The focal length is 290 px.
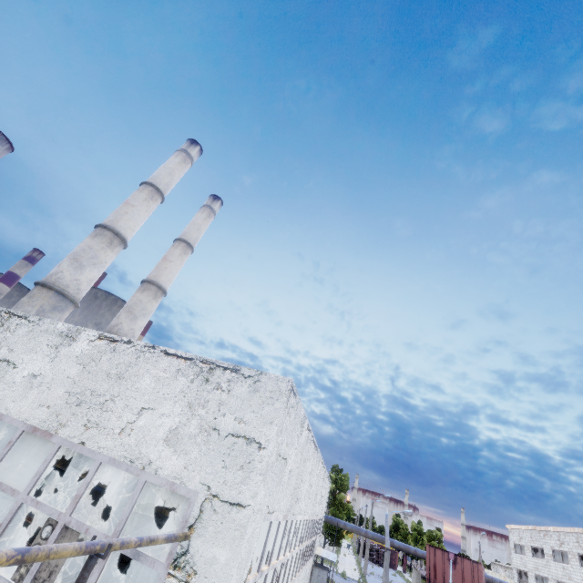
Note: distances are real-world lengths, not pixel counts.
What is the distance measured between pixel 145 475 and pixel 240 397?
2.57 meters

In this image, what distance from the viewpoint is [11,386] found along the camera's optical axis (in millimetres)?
8312

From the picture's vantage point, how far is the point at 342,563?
45.6 meters

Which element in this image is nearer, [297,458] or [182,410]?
[182,410]

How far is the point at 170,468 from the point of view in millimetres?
6422

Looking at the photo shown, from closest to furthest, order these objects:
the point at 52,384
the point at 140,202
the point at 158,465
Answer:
the point at 158,465, the point at 52,384, the point at 140,202

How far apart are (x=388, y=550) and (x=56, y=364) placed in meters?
28.8

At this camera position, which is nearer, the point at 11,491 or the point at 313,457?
the point at 11,491

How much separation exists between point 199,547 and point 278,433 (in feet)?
8.04

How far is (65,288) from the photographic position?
2033 cm

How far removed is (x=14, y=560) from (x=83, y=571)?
1.20m

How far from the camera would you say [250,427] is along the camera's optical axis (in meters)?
6.71

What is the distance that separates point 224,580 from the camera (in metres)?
5.19

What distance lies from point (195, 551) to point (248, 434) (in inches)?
85.0

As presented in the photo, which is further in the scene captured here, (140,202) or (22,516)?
(140,202)

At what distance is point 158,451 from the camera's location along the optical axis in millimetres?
6680

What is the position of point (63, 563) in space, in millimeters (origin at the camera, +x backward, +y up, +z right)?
(-5746, -5360, -4498)

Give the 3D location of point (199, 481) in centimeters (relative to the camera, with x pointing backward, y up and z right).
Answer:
(-620, -404, -197)

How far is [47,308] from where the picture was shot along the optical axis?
1941 cm

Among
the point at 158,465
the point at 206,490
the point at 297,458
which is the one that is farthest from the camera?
the point at 297,458

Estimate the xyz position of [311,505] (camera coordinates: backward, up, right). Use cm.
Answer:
(-1503, -1102, 101)

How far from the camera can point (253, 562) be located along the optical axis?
82.1 feet

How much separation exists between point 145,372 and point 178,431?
2.03 metres
